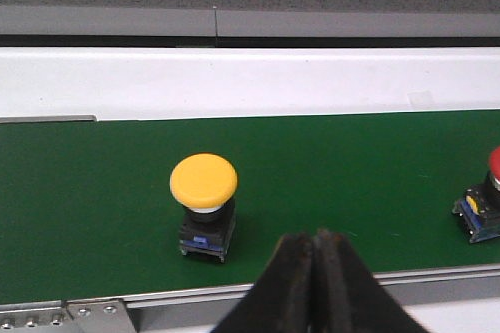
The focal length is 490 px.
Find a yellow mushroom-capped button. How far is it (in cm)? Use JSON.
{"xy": [203, 181], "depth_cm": 28.9}
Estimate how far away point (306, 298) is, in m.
0.09
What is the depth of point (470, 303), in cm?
40.7
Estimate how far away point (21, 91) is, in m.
0.49
